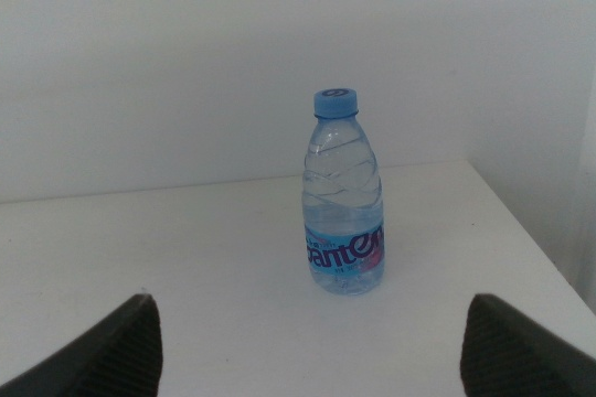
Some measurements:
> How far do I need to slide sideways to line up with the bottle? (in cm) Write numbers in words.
Right by four centimetres
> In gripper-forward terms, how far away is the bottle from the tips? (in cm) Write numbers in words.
Twenty-five centimetres
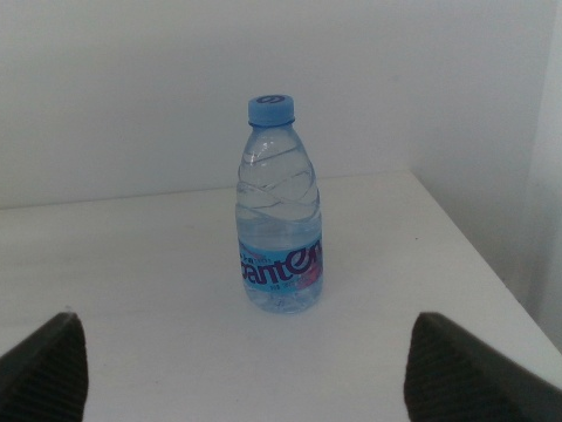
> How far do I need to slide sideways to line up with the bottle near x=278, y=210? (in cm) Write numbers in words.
Right by three centimetres
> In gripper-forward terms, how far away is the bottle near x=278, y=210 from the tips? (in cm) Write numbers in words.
Twenty-five centimetres
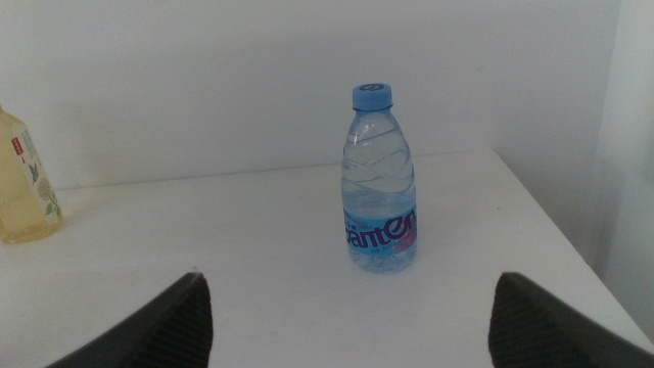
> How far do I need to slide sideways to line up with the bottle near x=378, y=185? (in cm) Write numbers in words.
Right by three centimetres
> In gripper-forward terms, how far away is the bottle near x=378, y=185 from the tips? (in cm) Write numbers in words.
Twenty-five centimetres
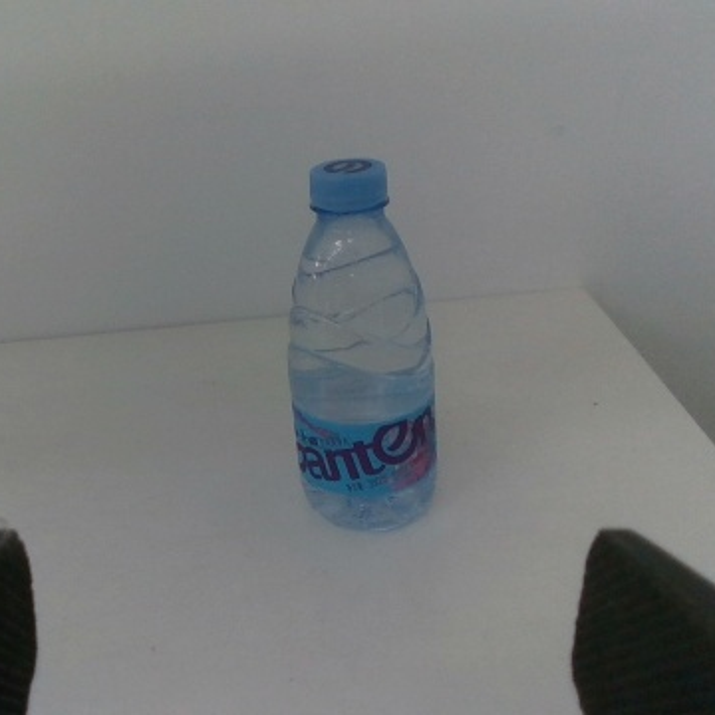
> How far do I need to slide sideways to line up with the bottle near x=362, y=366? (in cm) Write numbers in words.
Right by four centimetres
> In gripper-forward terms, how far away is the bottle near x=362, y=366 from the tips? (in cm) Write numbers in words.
Twenty-five centimetres
